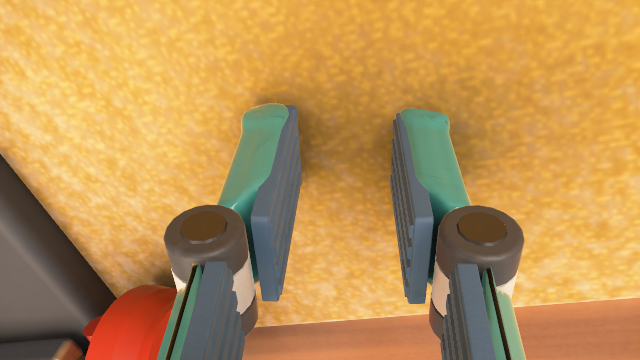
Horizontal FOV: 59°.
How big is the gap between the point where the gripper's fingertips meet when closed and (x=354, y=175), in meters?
0.015

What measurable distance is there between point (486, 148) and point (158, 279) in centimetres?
12.0

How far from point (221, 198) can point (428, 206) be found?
4.1cm

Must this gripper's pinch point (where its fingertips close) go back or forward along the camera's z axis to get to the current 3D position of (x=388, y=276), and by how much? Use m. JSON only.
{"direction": "forward", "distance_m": 0.035}

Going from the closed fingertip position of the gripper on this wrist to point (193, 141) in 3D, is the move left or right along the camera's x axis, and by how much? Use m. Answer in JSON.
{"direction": "left", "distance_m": 0.040}

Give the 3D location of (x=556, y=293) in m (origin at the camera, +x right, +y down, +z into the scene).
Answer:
(0.067, 0.032, 0.161)

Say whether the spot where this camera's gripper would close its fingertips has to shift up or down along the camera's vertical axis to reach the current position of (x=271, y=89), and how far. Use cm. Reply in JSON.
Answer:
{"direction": "up", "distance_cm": 2.2}

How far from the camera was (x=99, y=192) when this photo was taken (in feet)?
0.576

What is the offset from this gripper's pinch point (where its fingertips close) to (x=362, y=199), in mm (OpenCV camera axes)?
(6, 6, 19)

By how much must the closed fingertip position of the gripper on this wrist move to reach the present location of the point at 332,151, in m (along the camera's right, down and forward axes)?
(-0.003, -0.007, 0.011)

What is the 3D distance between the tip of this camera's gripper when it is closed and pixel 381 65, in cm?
2.8

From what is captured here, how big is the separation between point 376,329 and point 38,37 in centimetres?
13.8

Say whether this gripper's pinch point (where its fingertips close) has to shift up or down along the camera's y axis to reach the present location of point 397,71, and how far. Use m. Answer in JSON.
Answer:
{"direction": "up", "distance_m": 0.024}

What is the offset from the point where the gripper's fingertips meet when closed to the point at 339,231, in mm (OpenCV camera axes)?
(0, 15, 28)

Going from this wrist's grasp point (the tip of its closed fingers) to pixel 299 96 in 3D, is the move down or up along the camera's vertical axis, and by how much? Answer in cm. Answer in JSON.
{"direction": "up", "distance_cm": 2.0}

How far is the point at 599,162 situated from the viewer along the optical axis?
13.3cm

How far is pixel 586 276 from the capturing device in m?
0.155

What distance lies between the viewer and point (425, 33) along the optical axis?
123 millimetres

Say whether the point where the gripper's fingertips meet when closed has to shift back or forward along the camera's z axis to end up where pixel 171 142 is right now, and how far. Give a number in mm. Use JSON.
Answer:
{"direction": "forward", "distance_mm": 21}

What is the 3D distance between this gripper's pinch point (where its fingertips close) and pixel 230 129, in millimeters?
35
